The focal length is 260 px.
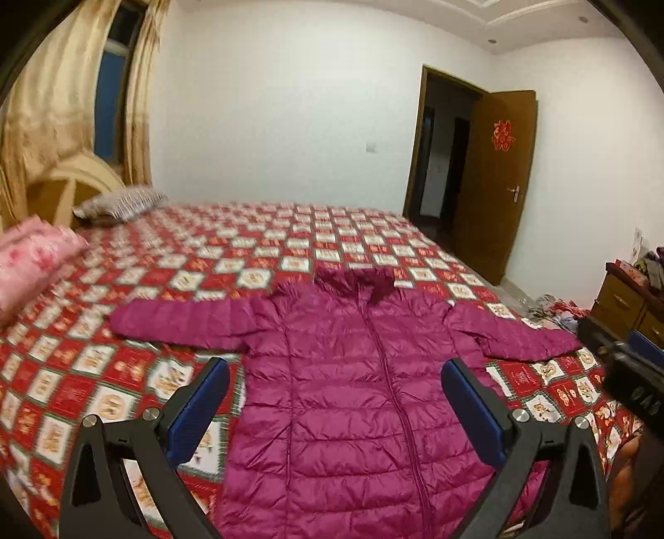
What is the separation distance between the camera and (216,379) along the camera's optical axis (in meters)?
0.093

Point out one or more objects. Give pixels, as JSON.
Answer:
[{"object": "striped pillow", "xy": [120, 202]}, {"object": "pink pillow", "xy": [33, 257]}]

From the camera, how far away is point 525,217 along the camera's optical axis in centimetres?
161.1

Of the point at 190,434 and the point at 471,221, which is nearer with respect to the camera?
the point at 190,434

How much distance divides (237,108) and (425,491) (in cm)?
218.2

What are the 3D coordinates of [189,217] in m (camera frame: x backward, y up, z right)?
(-1.111, 0.347, -0.736)

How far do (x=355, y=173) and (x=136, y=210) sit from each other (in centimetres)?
161.1

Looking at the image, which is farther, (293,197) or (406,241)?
(293,197)

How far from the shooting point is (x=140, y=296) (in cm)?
49.2

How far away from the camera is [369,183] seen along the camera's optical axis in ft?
6.522

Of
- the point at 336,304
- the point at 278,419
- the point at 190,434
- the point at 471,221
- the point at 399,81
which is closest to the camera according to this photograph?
the point at 190,434

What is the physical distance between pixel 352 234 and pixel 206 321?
765 mm

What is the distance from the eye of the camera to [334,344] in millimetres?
429

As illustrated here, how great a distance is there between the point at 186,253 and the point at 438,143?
295.6 centimetres

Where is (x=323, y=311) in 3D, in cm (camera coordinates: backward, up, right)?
(-51.6, -5.3, -2.4)

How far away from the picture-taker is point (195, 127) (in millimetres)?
1455

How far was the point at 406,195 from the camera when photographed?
6.862 ft

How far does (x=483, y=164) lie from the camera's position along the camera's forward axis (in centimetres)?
192.1
